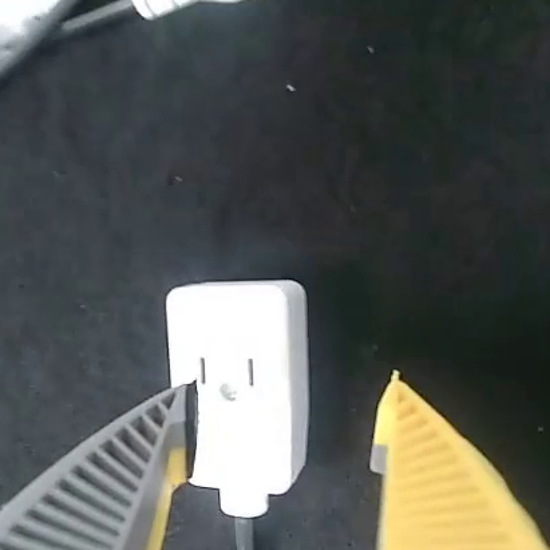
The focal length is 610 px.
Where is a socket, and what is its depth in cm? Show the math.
Position in the image: (238, 383)
Opposite edges: (235, 283), (243, 517)
Size in the image = sqrt((243 - 235)**2 + (517 - 283)**2) = 234 px
Physical size ~ 5.7 cm
Distance = focal length * physical size / size in the image = 610 * 5.7 / 234 = 14.9 cm
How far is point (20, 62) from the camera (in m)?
0.198
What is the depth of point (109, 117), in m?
0.184
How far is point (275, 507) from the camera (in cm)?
16.2
